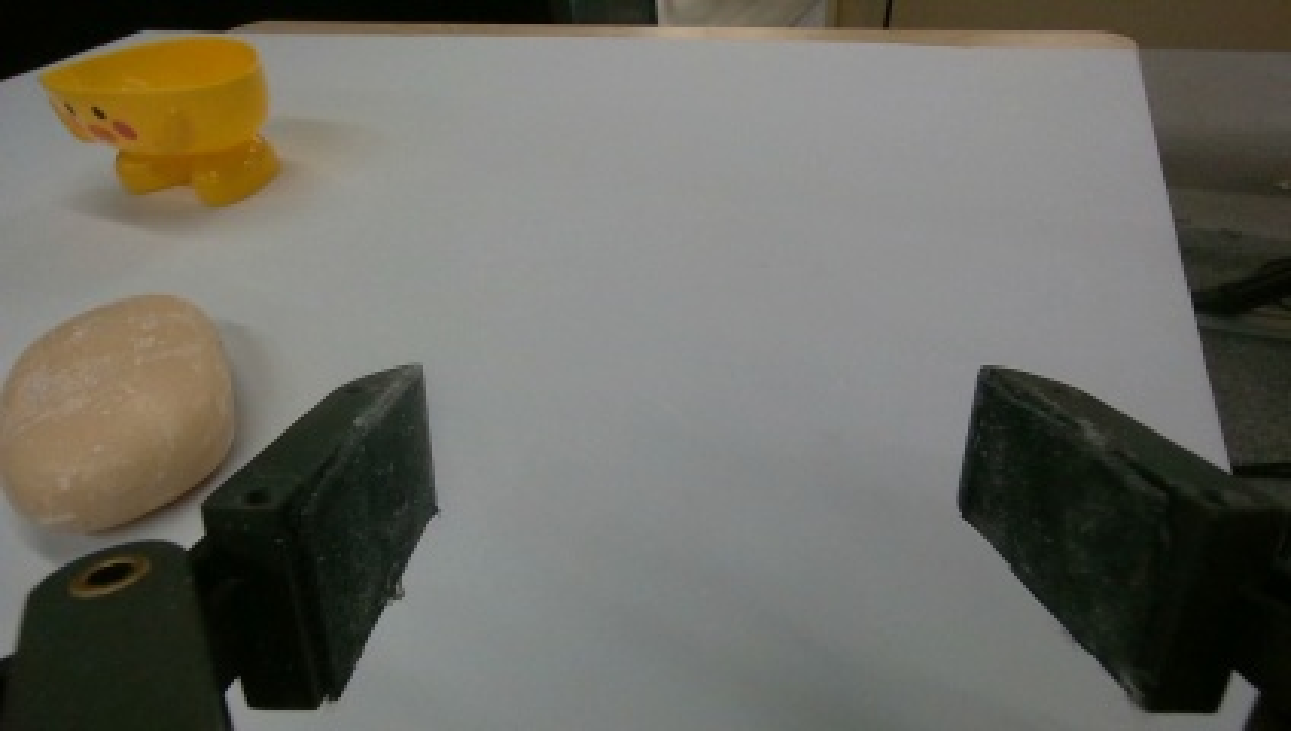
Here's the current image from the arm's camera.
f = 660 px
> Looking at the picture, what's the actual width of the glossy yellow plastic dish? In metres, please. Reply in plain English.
The glossy yellow plastic dish: about 0.078 m.
